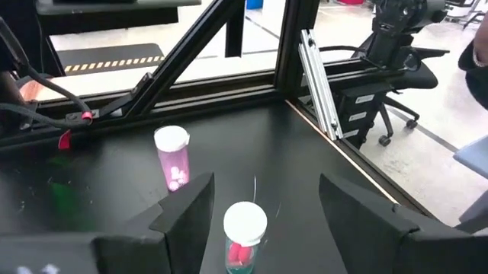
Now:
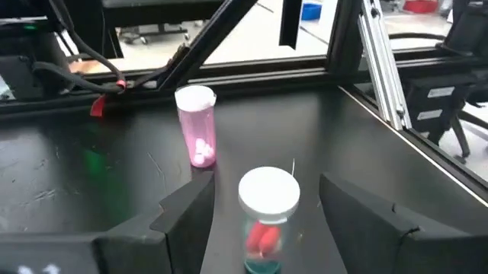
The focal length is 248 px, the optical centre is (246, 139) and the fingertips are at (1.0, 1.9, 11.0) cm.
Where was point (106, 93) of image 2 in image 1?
[72, 128]
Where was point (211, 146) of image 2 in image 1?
[185, 172]
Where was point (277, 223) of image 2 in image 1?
[252, 244]
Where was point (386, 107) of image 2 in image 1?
[323, 121]
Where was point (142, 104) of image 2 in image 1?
[109, 131]
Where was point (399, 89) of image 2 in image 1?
[332, 107]
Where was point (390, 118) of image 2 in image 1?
[327, 130]
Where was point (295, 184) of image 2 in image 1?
[262, 214]
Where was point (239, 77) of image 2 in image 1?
[198, 98]
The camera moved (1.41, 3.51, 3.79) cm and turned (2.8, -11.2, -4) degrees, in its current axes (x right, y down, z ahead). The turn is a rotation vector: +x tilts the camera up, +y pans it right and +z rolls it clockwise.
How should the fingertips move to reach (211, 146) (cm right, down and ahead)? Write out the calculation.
Same point in image 1: (185, 172)
Lens distortion: small
With the camera's turn undone = (185, 172) rotated by (-2.8, 11.2, 4) degrees = (232, 181)
Disparity in y = 181 − 146 = 35 px
Pixels from centre = 181 − 139 = 42 px
Depth = (focal length × move down − pixels from centre × move ahead) / disparity = (248 × 3.51 − 42 × 3.79) / 35 = (870.48 − 159.18) / 35 = 711.3 / 35 = 20.3 cm
Right of the camera = (x − centre x) × depth / focal length = (211 − 246) × 20.3 / 248 = -2.9 cm
Down from the camera = (y − centre y) × depth / focal length = (146 − 139) × 20.3 / 248 = 0.6 cm
From the fingertips = (right, down, depth) − fingertips = (-2.9, 0.6, 20.3) − (1.0, 1.9, 11.0) = (-3.9, -1.3, 9.3) cm
Between the fingers? no
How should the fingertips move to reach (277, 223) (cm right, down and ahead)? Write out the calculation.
Same point in image 1: (252, 244)
Lens distortion: small
With the camera's turn undone = (252, 244) rotated by (-2.8, 11.2, 4) degrees = (294, 263)
Disparity in y = 263 − 223 = 40 px
Pixels from centre = 263 − 139 = 124 px
Depth = (focal length × move down − pixels from centre × move ahead) / disparity = (248 × 3.51 − 124 × 3.79) / 40 = (870.48 − 469.96) / 40 = 400.52 / 40 = 10.0 cm
Right of the camera = (x − centre x) × depth / focal length = (277 − 246) × 10.0 / 248 = 1.2 cm
Down from the camera = (y − centre y) × depth / focal length = (223 − 139) × 10.0 / 248 = 3.4 cm
From the fingertips = (right, down, depth) − fingertips = (1.2, 3.4, 10.0) − (1.0, 1.9, 11.0) = (0.2, 1.5, -1.0) cm
Between the fingers? maybe
